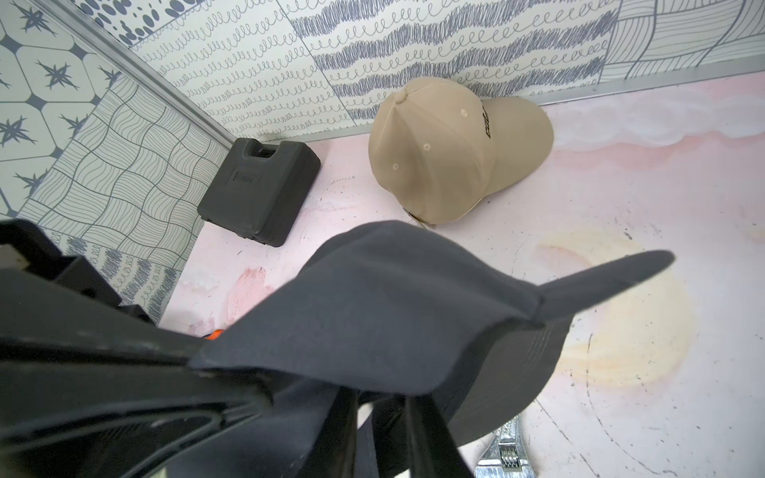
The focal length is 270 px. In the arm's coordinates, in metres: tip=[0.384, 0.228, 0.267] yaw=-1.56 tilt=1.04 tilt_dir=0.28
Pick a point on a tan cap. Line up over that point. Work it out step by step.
Tan cap: at (451, 152)
Going straight down, the gripper lands at: (471, 394)
Gap right in the picture ~ 0.026 m (as if seen from straight overhead; perspective puts the point's pixel left of the landing spot)
Gap up in the picture ~ 0.233 m
Picture right, in the arm's axes = (cos(yaw), sin(yaw)) = (cos(-1.56), sin(-1.56)) = (0.011, -1.000)
Picture up, in the arm's axes = (-sin(yaw), cos(yaw)) = (1.000, 0.011)
Move = gap right * picture right + gap up * picture up = 0.026 * (0.011, -1.000) + 0.233 * (1.000, 0.011) = (0.233, -0.023) m
Target = tip + move = (0.384, 0.228) + (0.233, -0.023) = (0.617, 0.205) m
Length of the move = sqrt(0.233**2 + (-0.023)**2) = 0.234 m
Lined up before moving (within 0.02 m)? 0.234 >= 0.02, so no
